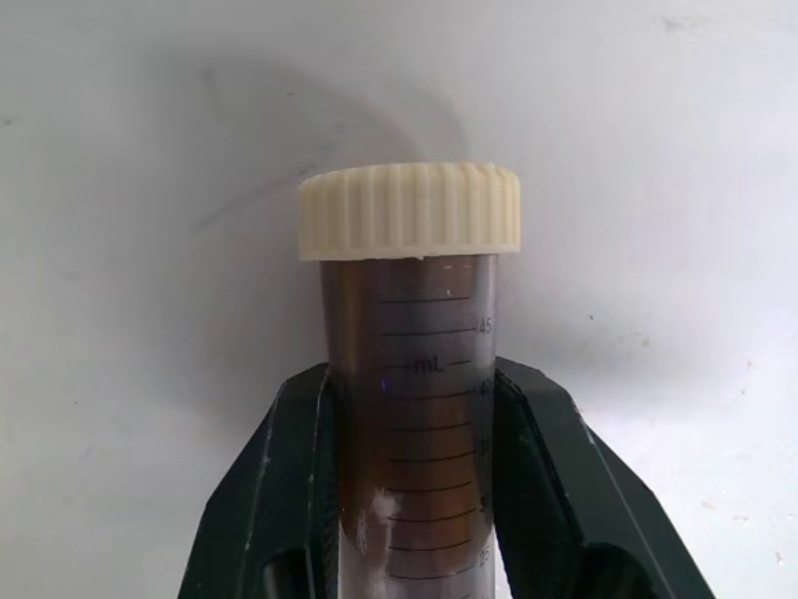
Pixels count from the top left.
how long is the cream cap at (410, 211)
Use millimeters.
31 millimeters

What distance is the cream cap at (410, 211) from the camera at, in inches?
2.8 inches

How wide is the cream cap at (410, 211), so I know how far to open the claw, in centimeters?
1.2 centimeters

